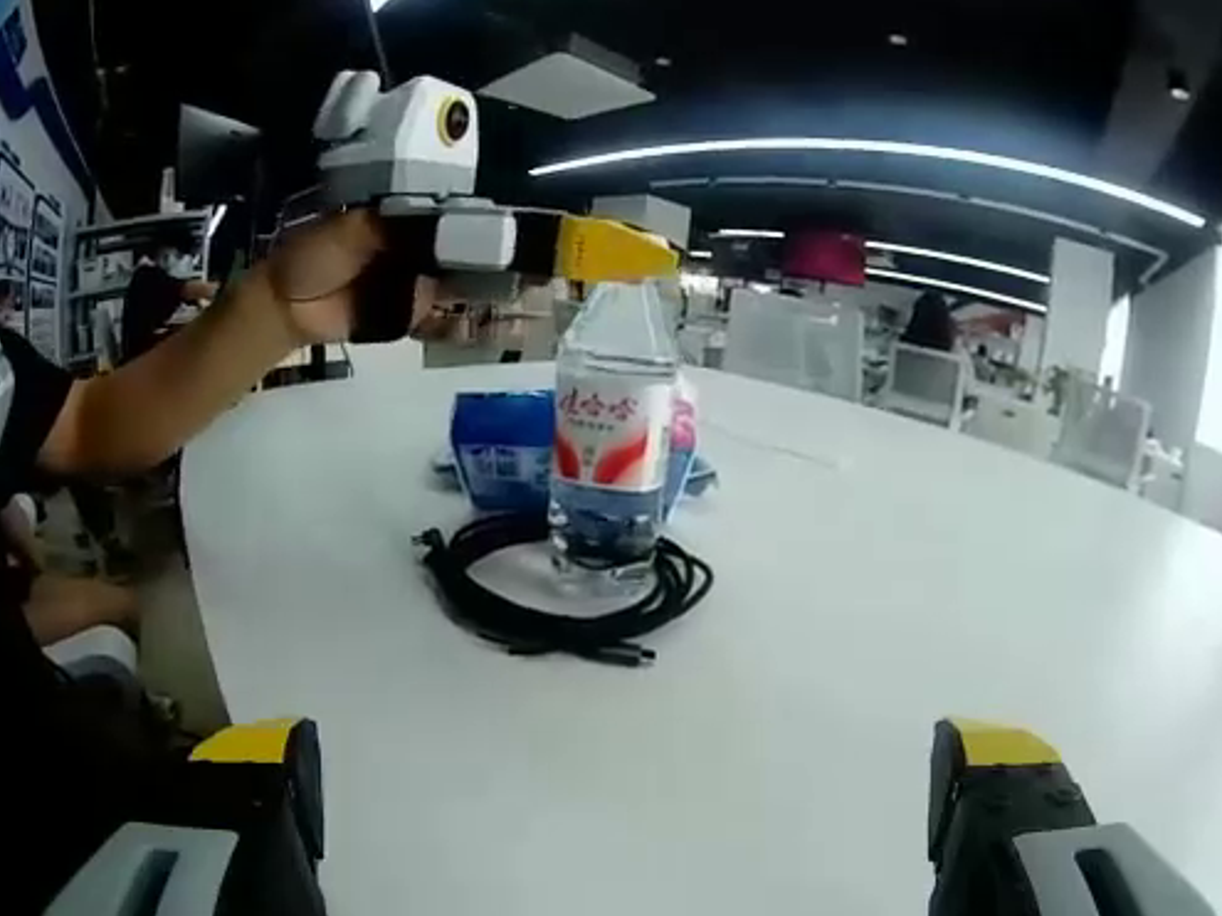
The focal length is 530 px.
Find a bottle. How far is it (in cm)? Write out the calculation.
Position in the image: (620, 349)
Edges: (557, 432), (667, 441)
Span in pixels = sqrt((667 - 557)^2 + (441 - 432)^2) = 110 px
True span: about 5.2 cm
Distance from the camera = focal length * true span / span in pixels = 530 * 5.2 / 110 = 25.1 cm
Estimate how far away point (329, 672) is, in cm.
18.5
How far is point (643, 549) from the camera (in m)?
0.263
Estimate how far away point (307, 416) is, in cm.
57.0
